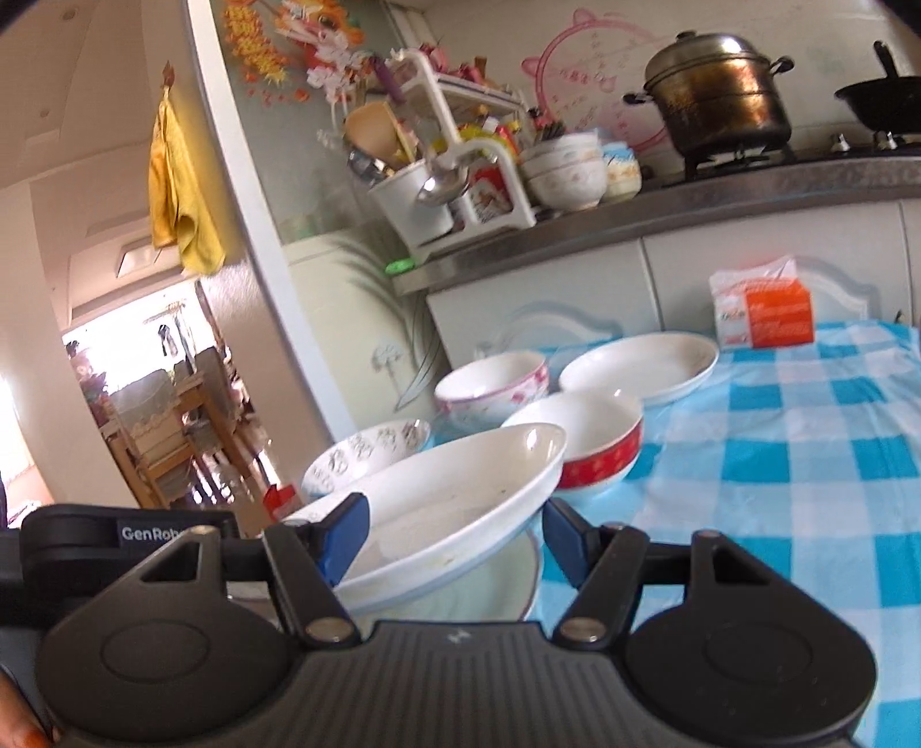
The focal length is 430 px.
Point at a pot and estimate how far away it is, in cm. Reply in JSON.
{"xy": [714, 94], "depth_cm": 44.9}
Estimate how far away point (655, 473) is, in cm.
29.3
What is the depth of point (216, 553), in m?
0.074
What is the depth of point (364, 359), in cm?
75.4
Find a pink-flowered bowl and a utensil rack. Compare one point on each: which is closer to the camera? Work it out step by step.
Pink-flowered bowl: pixel (494, 396), depth ≈ 40.1 cm
Utensil rack: pixel (430, 84), depth ≈ 53.9 cm
Depths: 40.1 < 53.9
Closer: pink-flowered bowl
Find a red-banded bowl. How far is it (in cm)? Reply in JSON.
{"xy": [602, 424], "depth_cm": 33.3}
